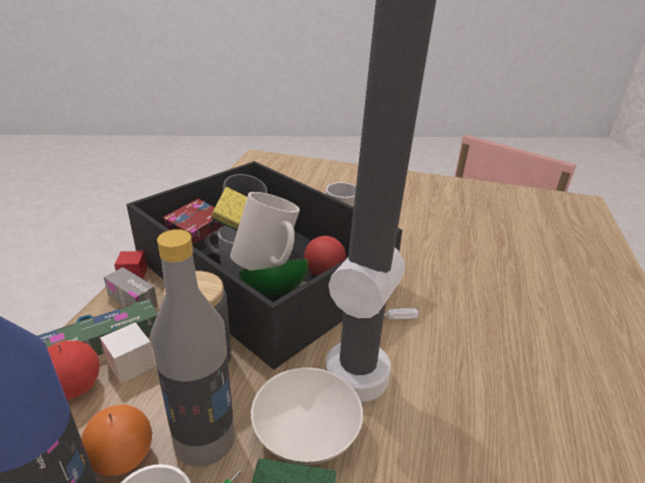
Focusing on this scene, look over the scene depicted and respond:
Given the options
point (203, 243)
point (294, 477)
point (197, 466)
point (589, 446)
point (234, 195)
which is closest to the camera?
point (294, 477)

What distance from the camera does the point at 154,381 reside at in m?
0.679

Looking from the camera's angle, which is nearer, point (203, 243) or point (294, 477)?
point (294, 477)

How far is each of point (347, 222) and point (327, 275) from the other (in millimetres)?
222

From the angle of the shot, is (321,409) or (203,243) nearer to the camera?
(321,409)

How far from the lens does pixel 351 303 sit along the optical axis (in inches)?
22.93

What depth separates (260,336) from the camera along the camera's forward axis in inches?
27.38

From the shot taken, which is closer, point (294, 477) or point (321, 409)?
point (294, 477)

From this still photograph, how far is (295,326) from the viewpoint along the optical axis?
0.702 meters

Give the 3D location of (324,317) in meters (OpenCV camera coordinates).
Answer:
(0.002, 0.120, 0.751)

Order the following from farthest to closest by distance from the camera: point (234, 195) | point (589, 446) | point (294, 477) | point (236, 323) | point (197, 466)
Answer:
point (234, 195) → point (236, 323) → point (589, 446) → point (197, 466) → point (294, 477)

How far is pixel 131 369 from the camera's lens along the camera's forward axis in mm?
674

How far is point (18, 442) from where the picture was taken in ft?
1.284

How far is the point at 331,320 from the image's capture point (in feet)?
2.531

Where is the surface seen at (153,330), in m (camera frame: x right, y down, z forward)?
(-0.173, 0.091, 0.488)

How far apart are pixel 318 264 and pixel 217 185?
0.989 feet

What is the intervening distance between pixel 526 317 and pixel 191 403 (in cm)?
58.8

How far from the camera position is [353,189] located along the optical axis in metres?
1.046

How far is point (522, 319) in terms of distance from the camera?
824mm

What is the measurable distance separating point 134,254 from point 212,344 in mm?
455

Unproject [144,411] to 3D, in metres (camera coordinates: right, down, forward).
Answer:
(-0.237, 0.226, 0.637)

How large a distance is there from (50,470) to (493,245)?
2.874 ft

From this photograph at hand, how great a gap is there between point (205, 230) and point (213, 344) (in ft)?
1.335
